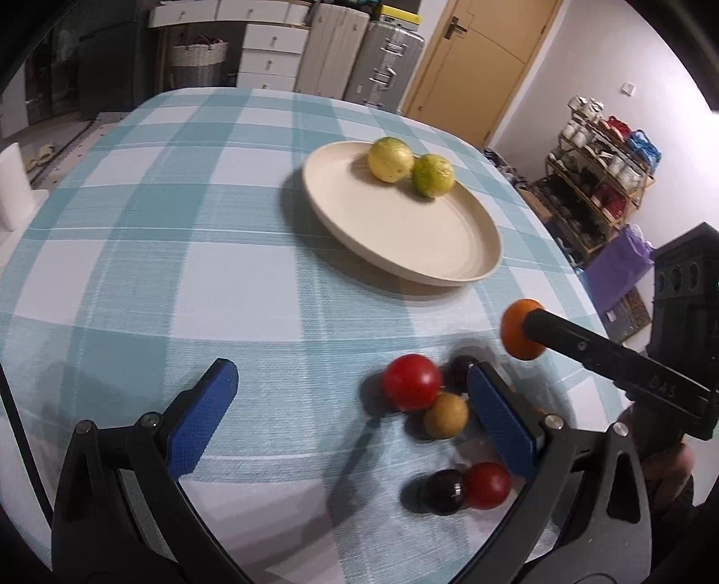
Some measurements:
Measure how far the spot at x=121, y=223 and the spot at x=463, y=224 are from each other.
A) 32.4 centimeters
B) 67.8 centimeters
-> A)
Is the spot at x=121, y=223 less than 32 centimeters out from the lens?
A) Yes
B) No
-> A)
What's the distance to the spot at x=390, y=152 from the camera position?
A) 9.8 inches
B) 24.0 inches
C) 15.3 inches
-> A)
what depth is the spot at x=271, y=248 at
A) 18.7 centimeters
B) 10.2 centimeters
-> A)
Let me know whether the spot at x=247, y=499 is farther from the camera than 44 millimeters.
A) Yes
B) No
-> A)
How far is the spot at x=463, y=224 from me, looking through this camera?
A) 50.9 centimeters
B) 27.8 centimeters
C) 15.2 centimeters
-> B)
